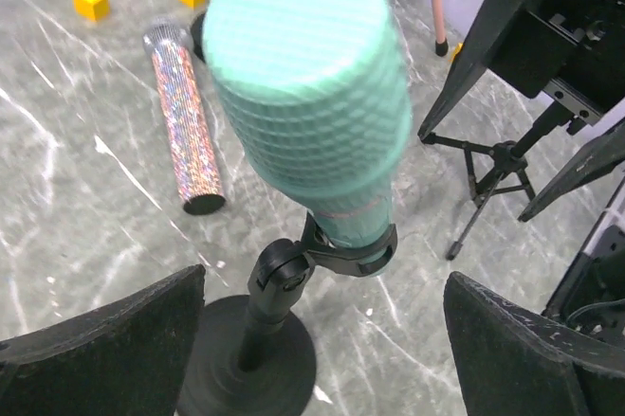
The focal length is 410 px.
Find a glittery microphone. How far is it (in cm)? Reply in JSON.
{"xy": [166, 39], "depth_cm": 42.1}
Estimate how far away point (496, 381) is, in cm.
10.0
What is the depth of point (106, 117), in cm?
40.3
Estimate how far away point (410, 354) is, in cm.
37.8
